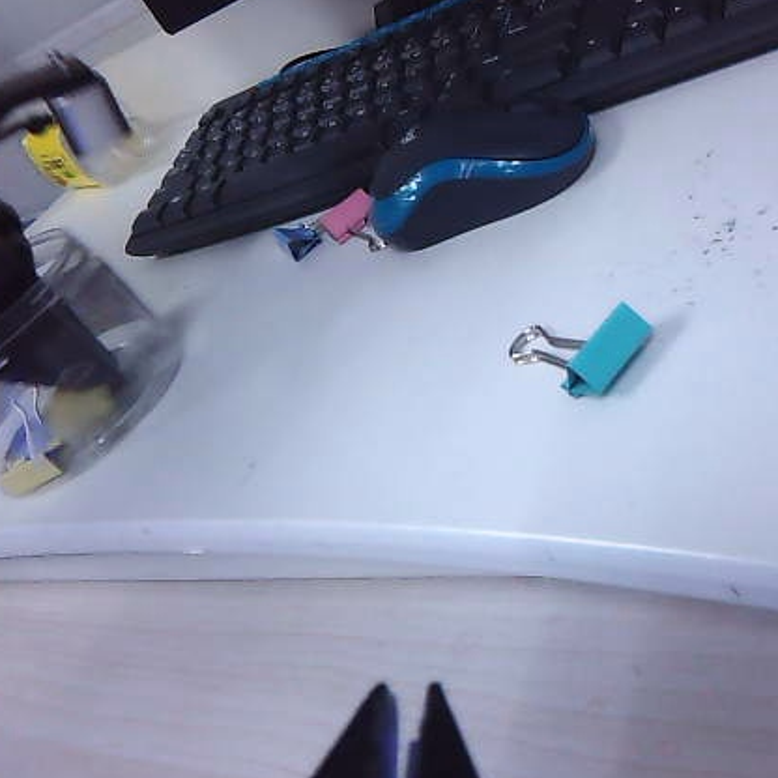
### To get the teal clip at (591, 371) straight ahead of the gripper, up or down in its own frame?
down

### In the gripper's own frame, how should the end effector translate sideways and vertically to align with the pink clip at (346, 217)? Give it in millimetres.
left: 67; down: 70

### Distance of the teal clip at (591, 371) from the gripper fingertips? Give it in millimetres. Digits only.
143

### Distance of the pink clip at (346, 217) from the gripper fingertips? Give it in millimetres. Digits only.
331

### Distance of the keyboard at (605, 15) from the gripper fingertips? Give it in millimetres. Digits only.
346

